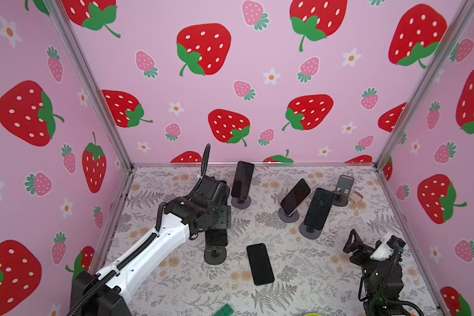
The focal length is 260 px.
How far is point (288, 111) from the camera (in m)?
1.06
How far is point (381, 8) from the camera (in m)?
0.79
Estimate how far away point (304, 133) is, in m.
1.15
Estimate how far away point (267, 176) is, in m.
1.20
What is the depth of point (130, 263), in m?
0.46
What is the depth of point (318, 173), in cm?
121.0
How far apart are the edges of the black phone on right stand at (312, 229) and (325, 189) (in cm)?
15.2
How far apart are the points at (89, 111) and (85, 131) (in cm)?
7.6
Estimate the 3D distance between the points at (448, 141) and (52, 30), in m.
1.28
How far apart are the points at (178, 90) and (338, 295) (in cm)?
91.0
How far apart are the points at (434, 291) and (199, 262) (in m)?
0.82
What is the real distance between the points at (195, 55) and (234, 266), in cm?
73.5
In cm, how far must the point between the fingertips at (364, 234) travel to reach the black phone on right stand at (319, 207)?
17.1
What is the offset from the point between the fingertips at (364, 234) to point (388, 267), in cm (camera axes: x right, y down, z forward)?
-2.8, 5.0, -18.5
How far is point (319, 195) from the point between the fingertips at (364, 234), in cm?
19.4
